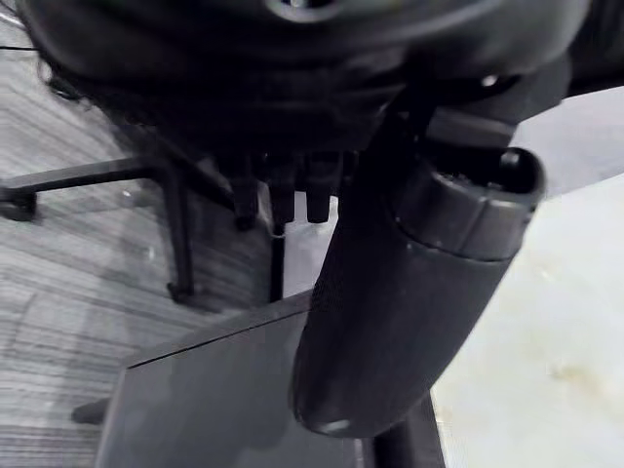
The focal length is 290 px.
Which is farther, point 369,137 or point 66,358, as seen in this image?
point 66,358

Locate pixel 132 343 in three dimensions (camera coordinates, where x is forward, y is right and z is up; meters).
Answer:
(0.611, -0.397, -0.201)

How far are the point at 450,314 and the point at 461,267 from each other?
12 millimetres

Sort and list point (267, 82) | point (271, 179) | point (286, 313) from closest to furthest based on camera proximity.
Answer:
point (267, 82) < point (271, 179) < point (286, 313)

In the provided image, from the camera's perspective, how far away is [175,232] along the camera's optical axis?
735mm

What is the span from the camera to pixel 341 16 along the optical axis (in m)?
0.042

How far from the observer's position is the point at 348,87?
0.053 meters

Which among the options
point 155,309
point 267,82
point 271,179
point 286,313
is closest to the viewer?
point 267,82

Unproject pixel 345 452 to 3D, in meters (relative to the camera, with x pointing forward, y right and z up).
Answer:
(0.137, 0.009, -0.095)

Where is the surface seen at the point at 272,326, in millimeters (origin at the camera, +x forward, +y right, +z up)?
(211, -38, -57)

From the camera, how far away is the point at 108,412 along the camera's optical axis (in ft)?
1.093

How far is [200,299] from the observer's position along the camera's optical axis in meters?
0.775

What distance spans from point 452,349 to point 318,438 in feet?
0.373

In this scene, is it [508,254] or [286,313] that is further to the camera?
[286,313]

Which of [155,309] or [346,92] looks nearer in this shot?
[346,92]

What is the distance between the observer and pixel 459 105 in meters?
0.053

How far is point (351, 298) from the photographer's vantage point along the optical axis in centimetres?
6.6

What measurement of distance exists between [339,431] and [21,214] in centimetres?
71.9

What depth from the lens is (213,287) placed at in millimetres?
821

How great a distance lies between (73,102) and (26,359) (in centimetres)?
53.9

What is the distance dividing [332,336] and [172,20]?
0.066m

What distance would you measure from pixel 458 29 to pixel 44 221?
0.748m

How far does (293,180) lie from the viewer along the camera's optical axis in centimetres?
10.3
